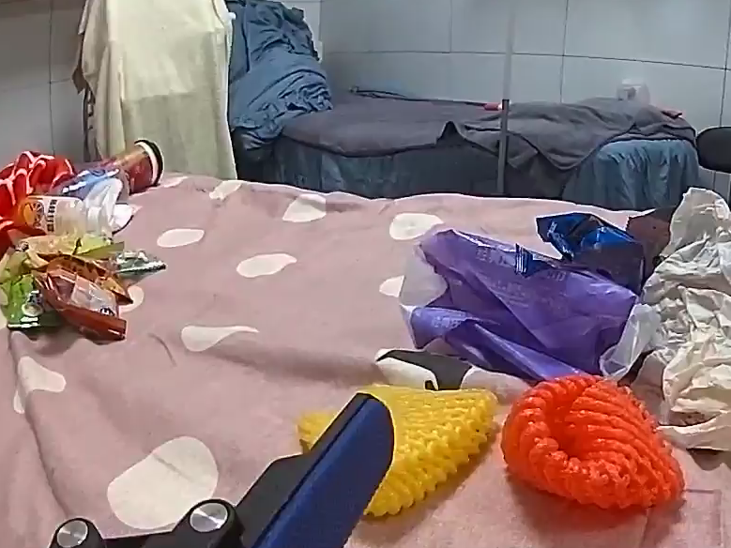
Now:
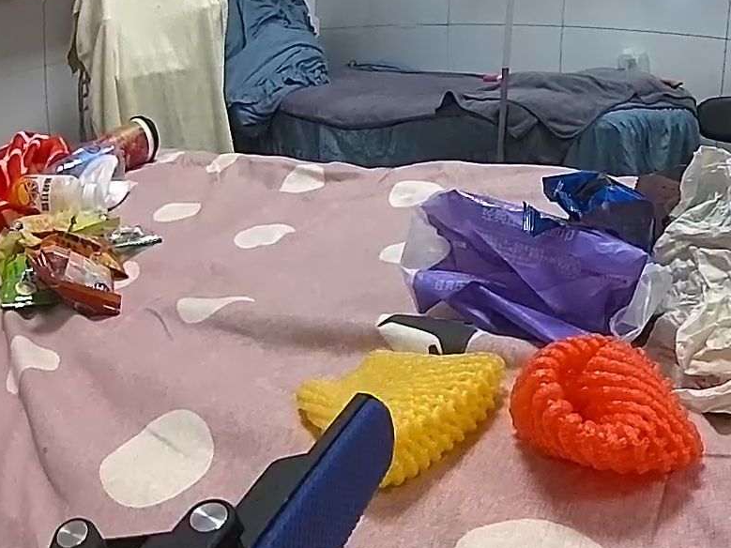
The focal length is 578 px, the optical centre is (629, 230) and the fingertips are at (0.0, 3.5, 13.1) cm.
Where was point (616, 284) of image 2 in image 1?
[606, 324]
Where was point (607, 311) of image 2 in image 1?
[597, 349]
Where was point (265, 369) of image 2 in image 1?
[265, 398]
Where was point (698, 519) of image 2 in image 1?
out of view
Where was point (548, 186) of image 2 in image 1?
[541, 227]
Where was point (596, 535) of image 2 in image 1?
out of view
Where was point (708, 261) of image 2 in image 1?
[696, 301]
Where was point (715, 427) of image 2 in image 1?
[698, 463]
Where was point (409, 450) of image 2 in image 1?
[404, 482]
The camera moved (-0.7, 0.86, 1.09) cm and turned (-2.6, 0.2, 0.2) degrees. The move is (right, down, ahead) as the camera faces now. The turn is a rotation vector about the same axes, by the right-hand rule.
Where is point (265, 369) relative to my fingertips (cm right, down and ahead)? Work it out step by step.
Match in image 1: (265, 398)
Lens distortion: too large to triangulate
Depth by eye ≈ 27.8 cm
Right of the camera ≈ -21.0 cm
Down from the camera ≈ 8.0 cm
Offset = (right, down, depth) - fingertips = (-21.0, 8.0, 27.8) - (0.0, 3.5, 13.1) = (-21.0, 4.5, 14.7) cm
Would the fingertips close on that exact spot? no
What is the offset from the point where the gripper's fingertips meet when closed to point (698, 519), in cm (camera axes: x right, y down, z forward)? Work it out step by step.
Match in image 1: out of view, so can't triangulate
Depth by eye ≈ 19.2 cm
Right of the camera ≈ 2.6 cm
Down from the camera ≈ 10.6 cm
Offset = (right, down, depth) - fingertips = (2.6, 10.6, 19.2) - (0.0, 3.5, 13.1) = (2.6, 7.1, 6.1) cm
Would the fingertips close on that exact spot? no
